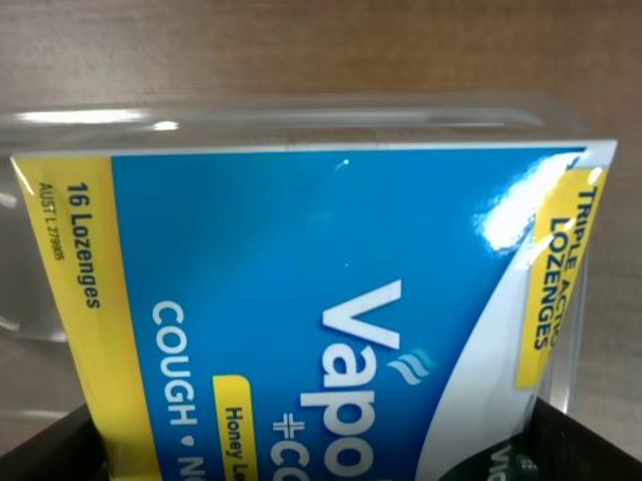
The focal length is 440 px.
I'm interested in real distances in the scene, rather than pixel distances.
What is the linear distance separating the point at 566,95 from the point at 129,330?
0.703 ft

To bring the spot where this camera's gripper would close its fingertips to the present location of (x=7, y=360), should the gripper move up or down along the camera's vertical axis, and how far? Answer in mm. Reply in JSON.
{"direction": "down", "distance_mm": 40}

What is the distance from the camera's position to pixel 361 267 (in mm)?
60

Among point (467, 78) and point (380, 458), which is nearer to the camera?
point (380, 458)

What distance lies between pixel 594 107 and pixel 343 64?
0.120m

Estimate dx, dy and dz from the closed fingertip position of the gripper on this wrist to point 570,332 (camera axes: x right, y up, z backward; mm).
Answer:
(128, -13, -127)

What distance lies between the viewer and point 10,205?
250 millimetres

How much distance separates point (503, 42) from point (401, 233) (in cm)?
18.3

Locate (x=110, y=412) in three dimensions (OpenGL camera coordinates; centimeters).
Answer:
(-3.2, -2.7, -6.7)

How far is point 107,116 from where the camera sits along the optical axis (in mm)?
232

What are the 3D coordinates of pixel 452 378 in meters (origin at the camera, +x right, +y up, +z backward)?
(0.020, -0.021, -0.067)

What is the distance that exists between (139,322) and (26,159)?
0.026 m

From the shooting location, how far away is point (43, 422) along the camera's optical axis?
279 millimetres

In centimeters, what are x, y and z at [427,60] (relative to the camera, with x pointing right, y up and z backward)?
(5.1, 8.6, -20.5)

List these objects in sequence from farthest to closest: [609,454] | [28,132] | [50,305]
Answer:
[50,305] > [28,132] > [609,454]

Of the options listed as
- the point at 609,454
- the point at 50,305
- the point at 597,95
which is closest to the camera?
the point at 609,454

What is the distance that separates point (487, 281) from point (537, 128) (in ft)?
0.571

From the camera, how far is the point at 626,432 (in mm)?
229

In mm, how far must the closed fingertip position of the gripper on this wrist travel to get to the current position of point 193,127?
176

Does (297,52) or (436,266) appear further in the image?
(297,52)

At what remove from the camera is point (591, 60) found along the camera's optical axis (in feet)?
0.643

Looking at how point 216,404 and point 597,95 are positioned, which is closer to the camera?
point 216,404

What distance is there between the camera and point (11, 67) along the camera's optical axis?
233mm

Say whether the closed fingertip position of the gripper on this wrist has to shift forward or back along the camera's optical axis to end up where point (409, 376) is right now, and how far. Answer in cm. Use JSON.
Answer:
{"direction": "back", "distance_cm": 2.9}

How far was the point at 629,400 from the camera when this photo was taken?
22.5cm

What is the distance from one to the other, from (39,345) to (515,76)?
1.005 feet

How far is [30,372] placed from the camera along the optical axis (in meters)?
0.272
